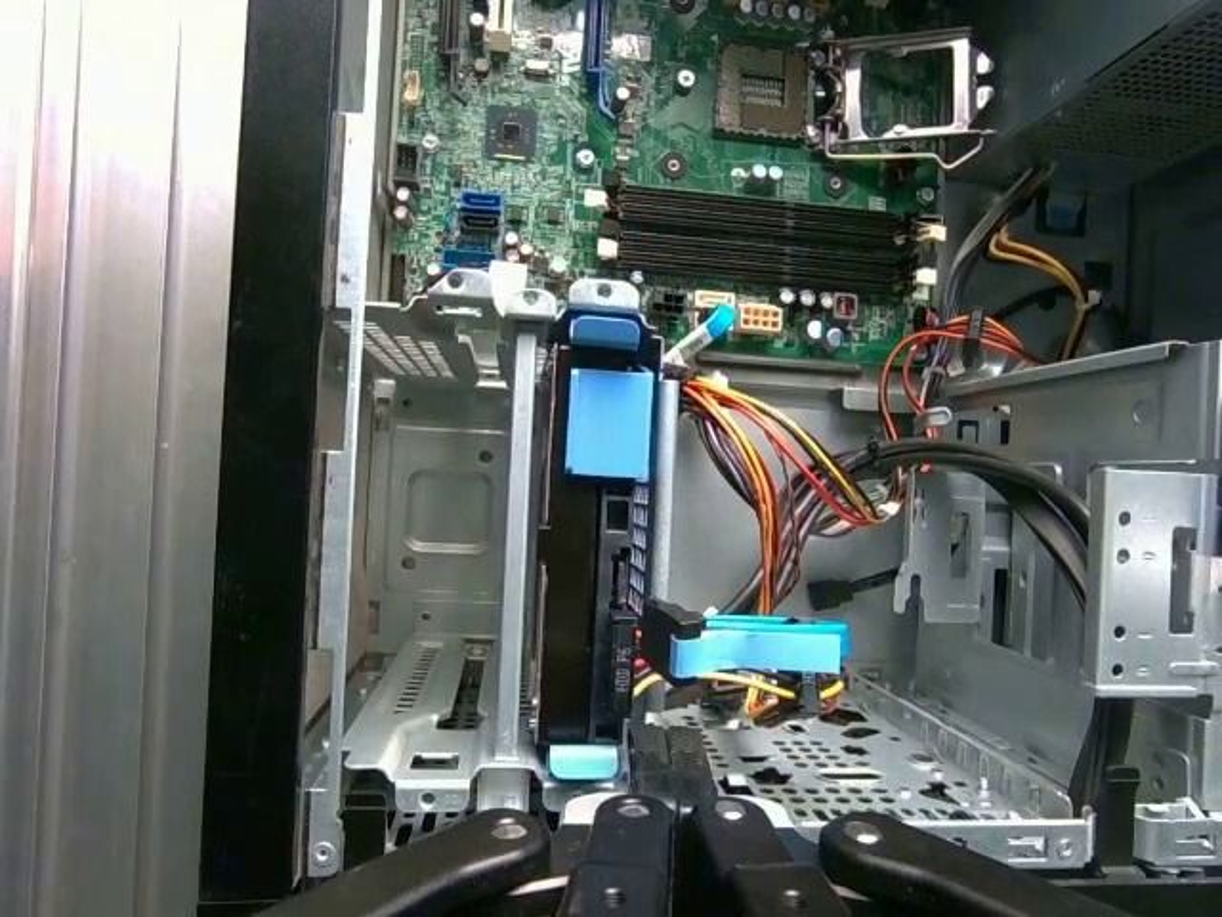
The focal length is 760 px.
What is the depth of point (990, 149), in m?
0.327
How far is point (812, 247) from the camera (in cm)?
33.6
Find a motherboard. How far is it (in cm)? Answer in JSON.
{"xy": [631, 138], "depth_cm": 32.9}
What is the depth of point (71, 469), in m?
0.319
